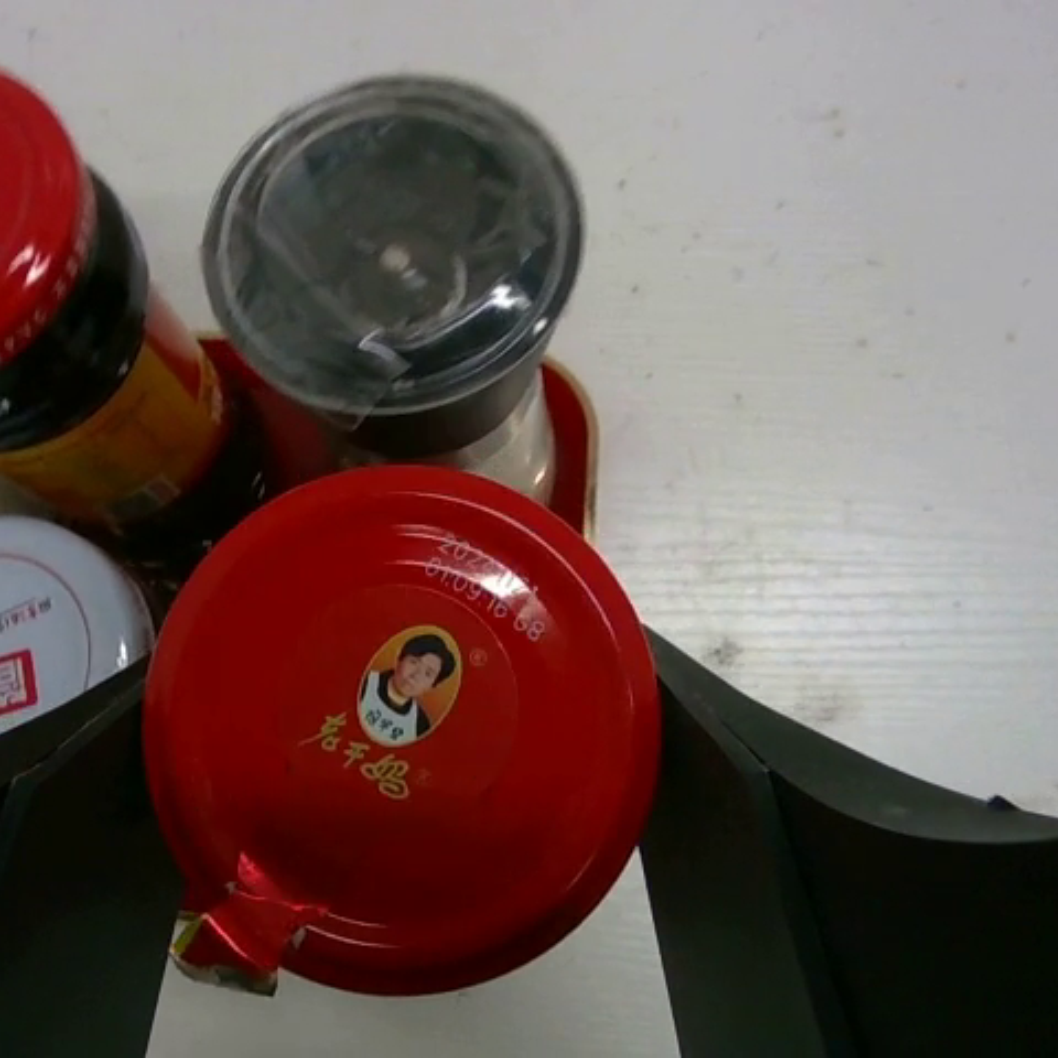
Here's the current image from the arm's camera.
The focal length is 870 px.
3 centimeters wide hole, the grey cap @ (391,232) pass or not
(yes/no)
No.
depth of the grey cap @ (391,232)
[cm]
14
